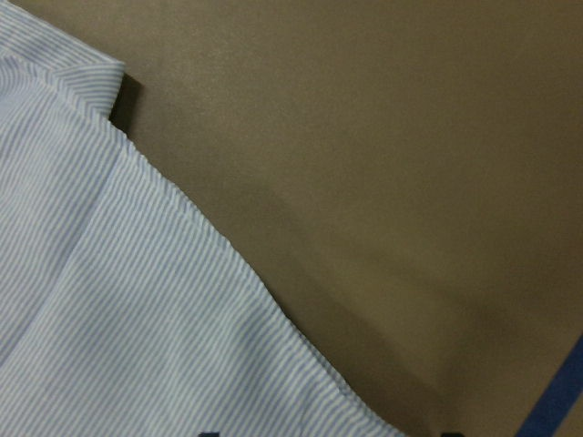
Pick the farther one: the spot at pixel 20,192 or the spot at pixel 523,293. Tell me briefly. Answer: Looks like the spot at pixel 20,192.
The spot at pixel 298,411 vs the spot at pixel 379,112: is the first one nearer the camera? Return a boolean. Answer: True
Could you work out the distance between the spot at pixel 153,173 and the spot at pixel 523,293? Tell me briefly. Answer: Approximately 15.4 centimeters.
which one closer to camera, the spot at pixel 107,129 or the spot at pixel 511,415? Tell me briefly. Answer: Should be the spot at pixel 511,415.
What distance is the spot at pixel 153,173 from the camera at? Tell me briefly. Answer: The camera is 17.9 centimeters from the spot at pixel 153,173.
how far between the spot at pixel 298,411 and the spot at pixel 107,129
Tell me briefly. Answer: approx 13.8 centimeters
